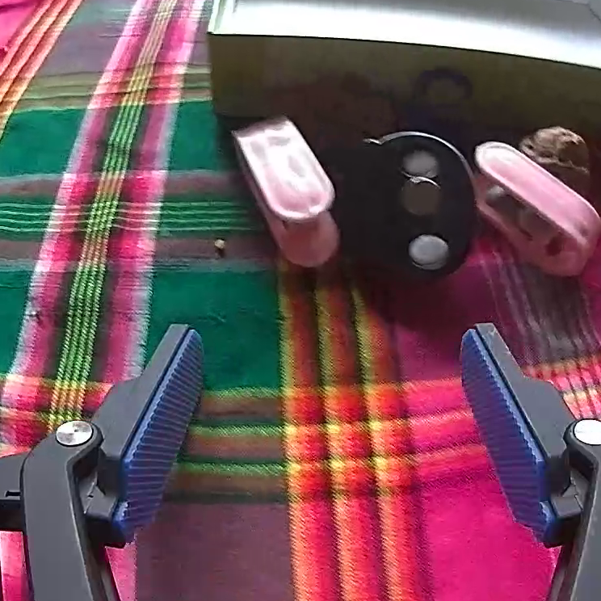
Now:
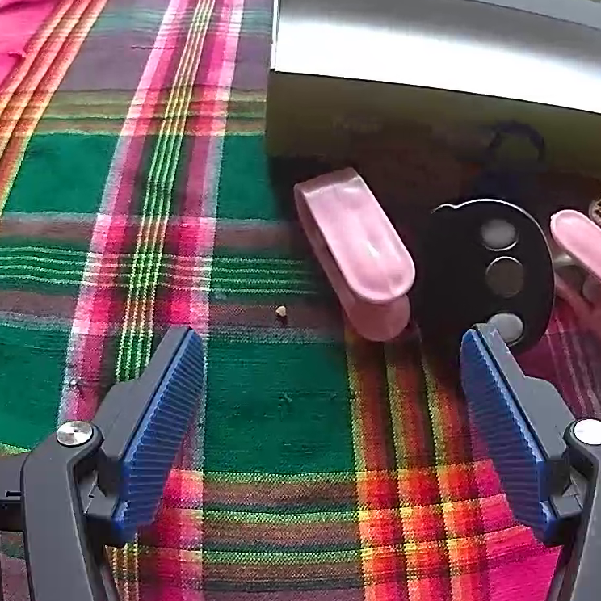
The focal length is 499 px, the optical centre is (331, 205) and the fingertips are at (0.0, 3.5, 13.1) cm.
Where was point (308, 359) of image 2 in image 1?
[242, 284]
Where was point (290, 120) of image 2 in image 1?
[231, 78]
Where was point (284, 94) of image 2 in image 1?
[224, 55]
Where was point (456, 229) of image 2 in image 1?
[379, 161]
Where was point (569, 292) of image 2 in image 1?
[503, 222]
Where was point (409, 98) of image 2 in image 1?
[341, 51]
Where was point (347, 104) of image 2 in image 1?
[283, 60]
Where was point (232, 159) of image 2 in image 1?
[185, 121]
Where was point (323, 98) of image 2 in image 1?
[260, 55]
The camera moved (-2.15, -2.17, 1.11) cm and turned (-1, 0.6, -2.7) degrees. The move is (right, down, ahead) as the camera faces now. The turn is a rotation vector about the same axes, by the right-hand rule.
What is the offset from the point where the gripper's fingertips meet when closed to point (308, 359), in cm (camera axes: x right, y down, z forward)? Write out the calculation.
Match in image 1: (242, 284)
Lens distortion: small
Corrected for the turn = (242, 284) rotated by (1, -0.6, 2.7) degrees = (233, 271)
Shift in y = 271 − 359 = -88 px
Pixels from centre = 271 − 205 = 66 px
Depth = (focal length × move down − pixels from centre × move ahead) ÷ shift = (499 × (-2.17) − 66 × 1.11) ÷ (-88) = (-1082.83 − 73.26) ÷ (-88) = -1156.09 ÷ (-88) = 13.1 cm
Right of the camera ≈ -0.6 cm
Down from the camera ≈ 4.2 cm
Offset = (right, down, depth) − fingertips = (-0.6, 4.2, 13.1) − (0.0, 3.5, 13.1) = (-0.6, 0.7, 0.0) cm
Between the fingers? yes
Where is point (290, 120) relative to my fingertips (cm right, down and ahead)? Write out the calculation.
Match in image 1: (231, 78)
Lens distortion: small
Corrected for the turn = (231, 78) rotated by (1, -0.6, 2.7) degrees = (231, 64)
Shift in x = 231 − 290 = -59 px
Pixels from centre = 231 − 331 = -100 px
Depth = (focal length × move right − pixels from centre × move ahead) ÷ shift = (499 × (-2.15) − (-100) × 1.11) ÷ (-59) = (-1072.85 − (-111)) ÷ (-59) = -961.85 ÷ (-59) = 16.3 cm
Right of the camera = (x − centre x) × depth ÷ focal length = (290 − 331) × 16.3 ÷ 499 = -1.3 cm
Down from the camera = (y − centre y) × depth ÷ focal length = (120 − 205) × 16.3 ÷ 499 = -2.8 cm
Offset = (right, down, depth) − fingertips = (-1.3, -2.8, 16.3) − (0.0, 3.5, 13.1) = (-1.3, -6.3, 3.2) cm
Between the fingers? no
